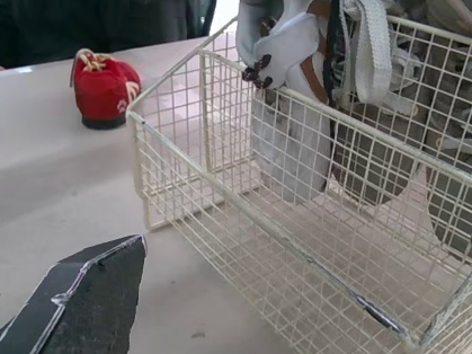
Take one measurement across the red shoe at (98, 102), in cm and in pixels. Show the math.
Physical span ~ 8.7 cm
Edges: (91, 128), (112, 58)
Apparent span = sqrt((112 - 91)**2 + (128 - 58)**2) = 73 px
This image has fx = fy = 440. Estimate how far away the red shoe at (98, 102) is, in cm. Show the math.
Depth = focal length * physical span / apparent span = 440 * 8.7 / 73 = 52.4 cm
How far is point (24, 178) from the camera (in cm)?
42.3
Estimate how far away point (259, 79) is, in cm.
27.1
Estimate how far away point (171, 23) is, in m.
0.83
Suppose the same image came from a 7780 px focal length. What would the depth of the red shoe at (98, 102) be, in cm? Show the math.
Depth = focal length * physical span / apparent span = 7780 * 8.7 / 73 = 927.2 cm
